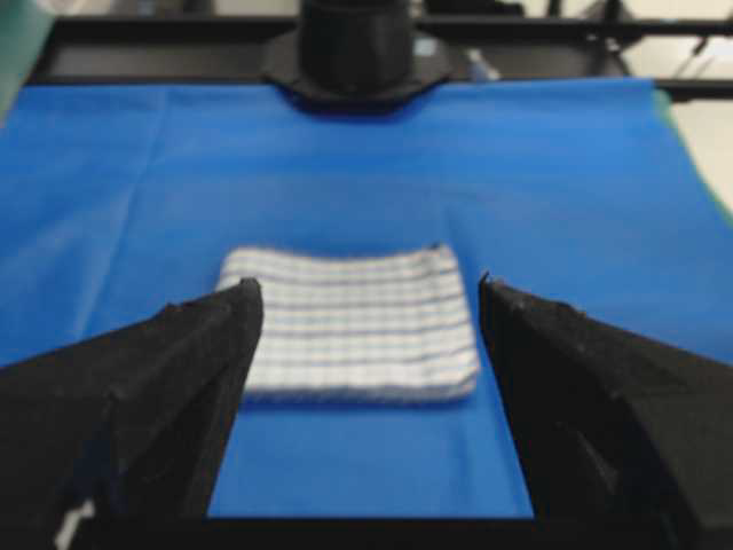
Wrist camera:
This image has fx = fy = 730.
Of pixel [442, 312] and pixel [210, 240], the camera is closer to pixel [442, 312].
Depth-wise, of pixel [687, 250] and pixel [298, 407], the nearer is pixel [298, 407].
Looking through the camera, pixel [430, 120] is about 74.8 cm away.
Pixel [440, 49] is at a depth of 85.0 cm.
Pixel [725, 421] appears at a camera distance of 8.0 cm.
